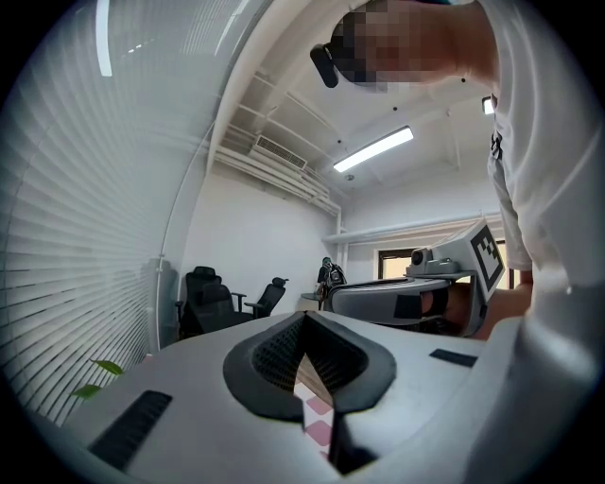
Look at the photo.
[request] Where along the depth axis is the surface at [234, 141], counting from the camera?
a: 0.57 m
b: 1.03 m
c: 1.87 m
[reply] c
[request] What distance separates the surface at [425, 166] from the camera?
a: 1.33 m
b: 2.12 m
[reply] b
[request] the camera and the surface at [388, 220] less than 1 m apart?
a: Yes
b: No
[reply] b
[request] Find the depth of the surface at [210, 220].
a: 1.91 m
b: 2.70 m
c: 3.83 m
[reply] a
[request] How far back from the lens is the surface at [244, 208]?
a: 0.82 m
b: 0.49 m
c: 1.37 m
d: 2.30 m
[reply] d
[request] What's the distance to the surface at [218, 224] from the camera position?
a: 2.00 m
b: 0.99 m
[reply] a
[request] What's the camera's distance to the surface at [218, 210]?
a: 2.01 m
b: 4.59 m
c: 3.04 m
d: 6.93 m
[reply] a
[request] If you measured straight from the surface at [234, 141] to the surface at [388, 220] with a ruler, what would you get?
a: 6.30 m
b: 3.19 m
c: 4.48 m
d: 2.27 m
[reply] b
